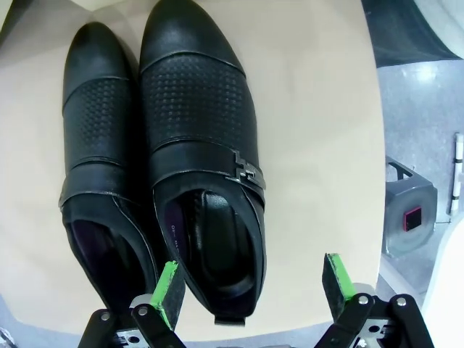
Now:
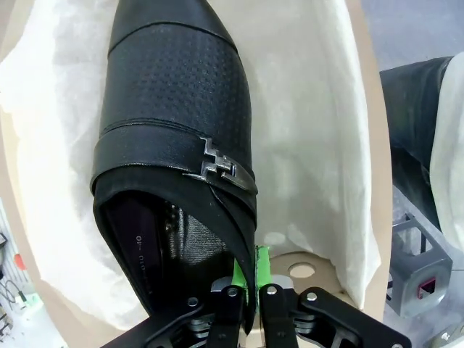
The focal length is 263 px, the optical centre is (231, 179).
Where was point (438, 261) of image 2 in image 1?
[423, 186]
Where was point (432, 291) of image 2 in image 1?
[418, 224]
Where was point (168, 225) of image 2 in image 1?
moved
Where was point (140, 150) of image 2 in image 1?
moved
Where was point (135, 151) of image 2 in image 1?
moved
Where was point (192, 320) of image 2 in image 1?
on the gripper
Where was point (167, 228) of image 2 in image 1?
moved
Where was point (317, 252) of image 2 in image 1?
out of view
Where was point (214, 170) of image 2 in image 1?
moved
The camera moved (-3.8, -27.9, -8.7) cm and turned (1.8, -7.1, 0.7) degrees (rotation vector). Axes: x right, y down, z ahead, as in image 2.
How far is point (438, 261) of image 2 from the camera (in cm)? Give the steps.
Same point in image 1: (423, 186)
Lens distortion: too large to triangulate
Estimated depth: about 75.9 cm
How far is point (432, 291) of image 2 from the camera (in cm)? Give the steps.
Same point in image 1: (418, 224)
Lens distortion: too large to triangulate
Estimated depth: about 77.6 cm
